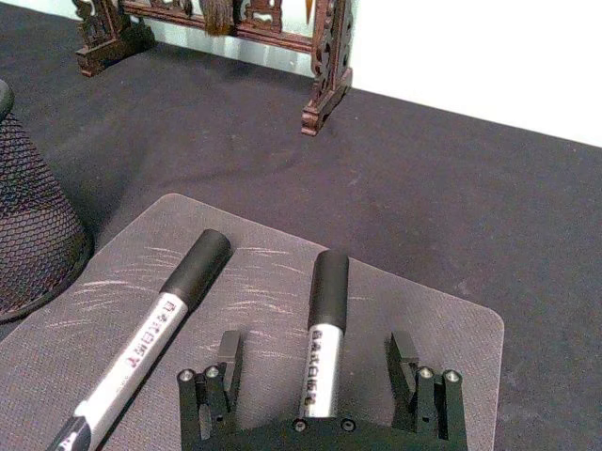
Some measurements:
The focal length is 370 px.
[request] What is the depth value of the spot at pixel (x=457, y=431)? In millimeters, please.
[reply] Approximately 117 mm.
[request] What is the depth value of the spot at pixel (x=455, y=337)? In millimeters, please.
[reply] Approximately 192 mm.
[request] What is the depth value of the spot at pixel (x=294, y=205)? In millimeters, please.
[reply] Approximately 258 mm.
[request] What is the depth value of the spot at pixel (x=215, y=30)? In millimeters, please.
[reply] Approximately 319 mm.
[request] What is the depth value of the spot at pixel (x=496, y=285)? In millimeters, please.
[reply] Approximately 216 mm.
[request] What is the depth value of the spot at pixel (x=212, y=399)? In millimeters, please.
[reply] Approximately 129 mm.
